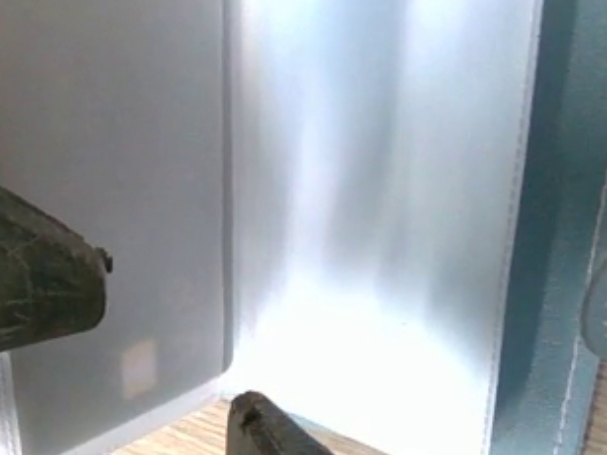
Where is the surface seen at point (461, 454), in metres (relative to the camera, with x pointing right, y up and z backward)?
(0.027, -0.040, -0.157)

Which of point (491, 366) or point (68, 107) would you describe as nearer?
point (68, 107)

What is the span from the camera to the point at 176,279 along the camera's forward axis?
159 mm

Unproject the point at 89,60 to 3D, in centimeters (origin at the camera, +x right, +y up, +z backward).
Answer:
(-3.3, 2.6, -13.2)

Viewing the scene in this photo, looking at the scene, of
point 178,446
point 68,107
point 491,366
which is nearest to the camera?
point 68,107

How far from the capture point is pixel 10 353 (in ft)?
0.433

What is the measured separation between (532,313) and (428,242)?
0.022 m

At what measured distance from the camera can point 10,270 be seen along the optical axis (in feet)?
0.372

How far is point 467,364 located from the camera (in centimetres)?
15.5

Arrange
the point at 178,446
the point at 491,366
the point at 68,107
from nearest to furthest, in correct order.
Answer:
the point at 68,107 → the point at 491,366 → the point at 178,446

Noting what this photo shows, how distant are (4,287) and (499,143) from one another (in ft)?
0.263

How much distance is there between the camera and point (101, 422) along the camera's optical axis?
0.497ft

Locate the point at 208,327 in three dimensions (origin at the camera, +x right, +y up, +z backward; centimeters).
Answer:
(-1.9, -2.0, -16.9)

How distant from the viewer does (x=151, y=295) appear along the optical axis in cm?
15.4

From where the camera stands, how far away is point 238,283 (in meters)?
0.172

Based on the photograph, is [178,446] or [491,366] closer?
[491,366]

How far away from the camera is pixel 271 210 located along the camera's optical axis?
0.543 ft

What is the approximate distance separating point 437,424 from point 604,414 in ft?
0.097

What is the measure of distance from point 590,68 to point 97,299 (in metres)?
0.083

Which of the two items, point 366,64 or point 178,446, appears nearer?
point 366,64

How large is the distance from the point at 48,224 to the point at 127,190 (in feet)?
0.101

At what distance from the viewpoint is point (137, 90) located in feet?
0.461

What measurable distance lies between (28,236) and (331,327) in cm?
7.2
